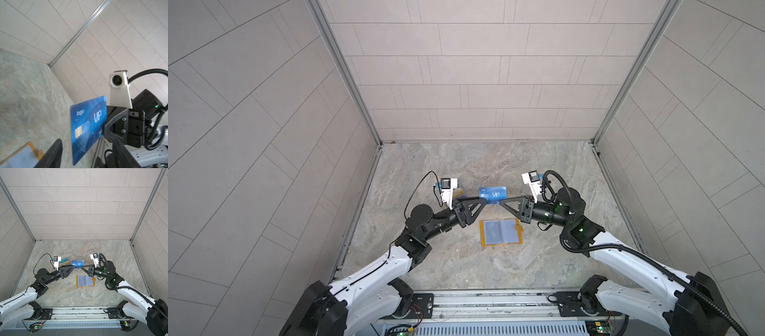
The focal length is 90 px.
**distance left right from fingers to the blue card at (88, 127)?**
0.3 cm right, more or less.

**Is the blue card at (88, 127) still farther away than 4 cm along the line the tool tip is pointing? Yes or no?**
No

